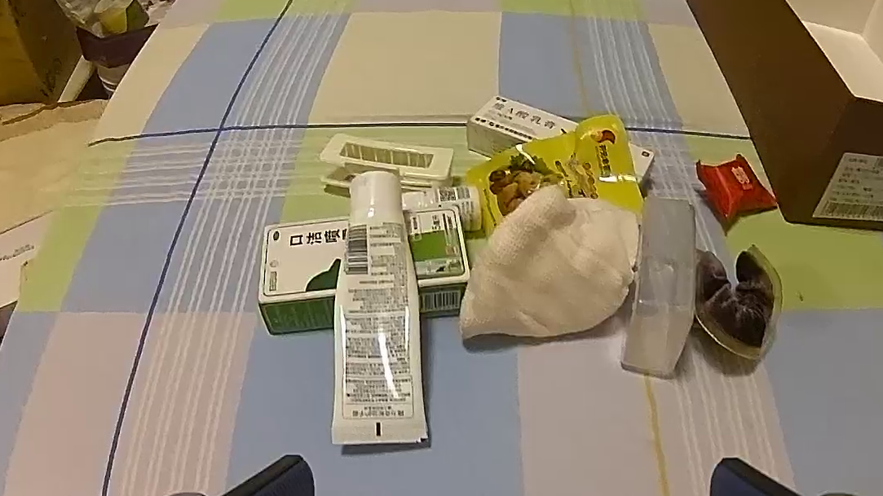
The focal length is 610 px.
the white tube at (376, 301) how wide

42 mm

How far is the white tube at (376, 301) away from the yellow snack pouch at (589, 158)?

roughly 172 mm

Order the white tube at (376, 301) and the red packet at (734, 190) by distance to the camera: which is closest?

Should be the white tube.

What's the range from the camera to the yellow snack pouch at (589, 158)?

About 382 mm from the camera.

